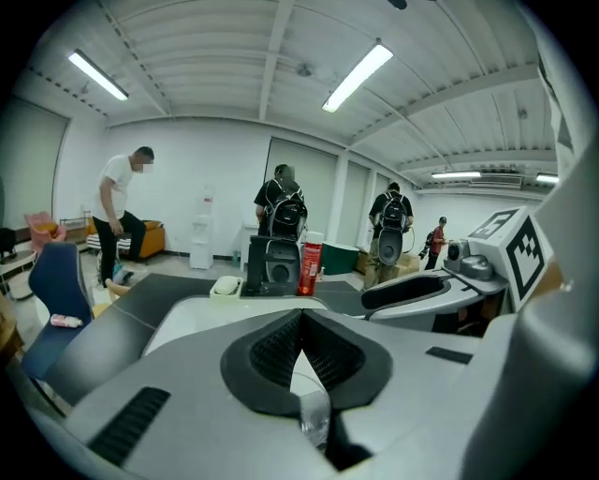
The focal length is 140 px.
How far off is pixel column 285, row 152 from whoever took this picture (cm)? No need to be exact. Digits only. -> 265
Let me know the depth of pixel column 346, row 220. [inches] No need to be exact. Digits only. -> 133
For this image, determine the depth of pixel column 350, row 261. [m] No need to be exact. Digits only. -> 2.81
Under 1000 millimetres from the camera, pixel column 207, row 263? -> nope
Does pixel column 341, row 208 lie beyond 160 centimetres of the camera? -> yep
